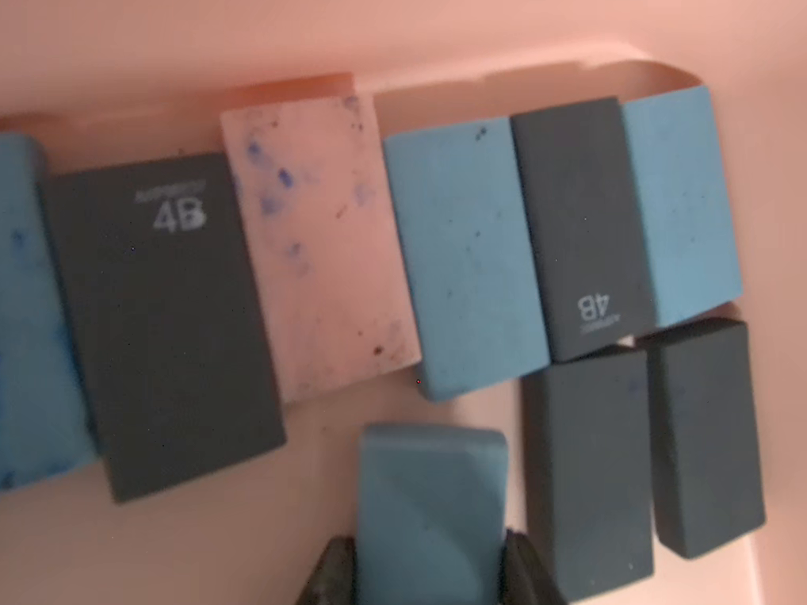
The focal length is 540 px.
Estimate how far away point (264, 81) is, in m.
0.087
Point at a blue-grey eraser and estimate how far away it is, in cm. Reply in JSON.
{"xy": [456, 185], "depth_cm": 9.5}
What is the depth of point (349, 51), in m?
0.086
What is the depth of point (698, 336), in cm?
11.5
